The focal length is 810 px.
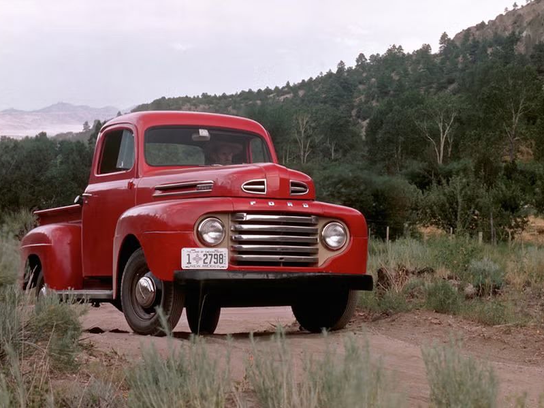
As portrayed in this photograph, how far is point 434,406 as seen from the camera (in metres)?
4.05

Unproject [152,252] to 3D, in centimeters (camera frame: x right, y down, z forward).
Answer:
(-108, 43, 729)

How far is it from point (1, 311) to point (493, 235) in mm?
23599

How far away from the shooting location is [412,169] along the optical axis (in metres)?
57.3

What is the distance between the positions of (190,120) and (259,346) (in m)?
3.20

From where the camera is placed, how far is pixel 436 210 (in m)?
33.0

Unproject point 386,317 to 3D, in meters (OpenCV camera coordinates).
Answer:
(1.49, 1.47, 10.62)

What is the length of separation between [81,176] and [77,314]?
3366 centimetres

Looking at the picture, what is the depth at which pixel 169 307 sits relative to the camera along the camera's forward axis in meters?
7.39

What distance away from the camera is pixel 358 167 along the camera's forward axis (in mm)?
36999

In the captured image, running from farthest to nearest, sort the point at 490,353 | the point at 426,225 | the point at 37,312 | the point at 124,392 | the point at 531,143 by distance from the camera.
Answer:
the point at 531,143 > the point at 426,225 > the point at 490,353 > the point at 37,312 > the point at 124,392

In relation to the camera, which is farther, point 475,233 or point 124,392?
point 475,233

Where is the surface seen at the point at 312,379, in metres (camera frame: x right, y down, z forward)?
(0.19, 0.84, 3.88)

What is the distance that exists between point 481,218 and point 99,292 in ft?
77.0

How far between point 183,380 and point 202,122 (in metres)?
5.09

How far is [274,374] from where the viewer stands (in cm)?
389

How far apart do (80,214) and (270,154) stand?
2365 millimetres

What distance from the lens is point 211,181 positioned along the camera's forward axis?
7.74 meters

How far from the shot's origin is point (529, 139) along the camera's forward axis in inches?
2725

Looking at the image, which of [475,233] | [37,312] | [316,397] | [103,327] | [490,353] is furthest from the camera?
[475,233]

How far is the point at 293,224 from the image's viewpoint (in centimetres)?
759

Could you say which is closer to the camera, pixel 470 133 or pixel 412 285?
pixel 412 285

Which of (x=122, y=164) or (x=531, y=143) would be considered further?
(x=531, y=143)
